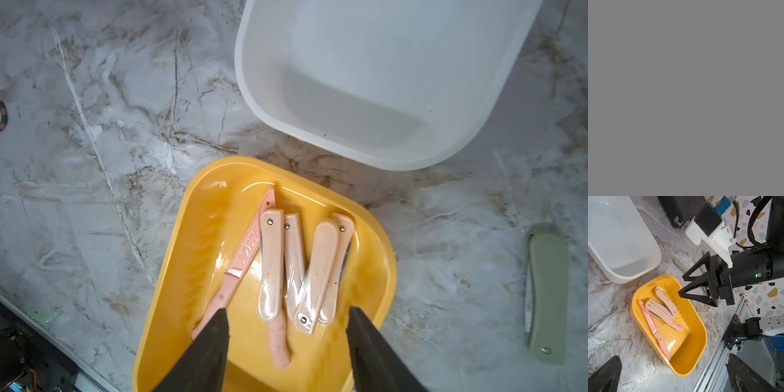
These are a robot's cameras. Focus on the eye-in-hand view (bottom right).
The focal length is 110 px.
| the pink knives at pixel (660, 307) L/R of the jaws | left |
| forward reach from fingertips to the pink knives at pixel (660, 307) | 225 mm |
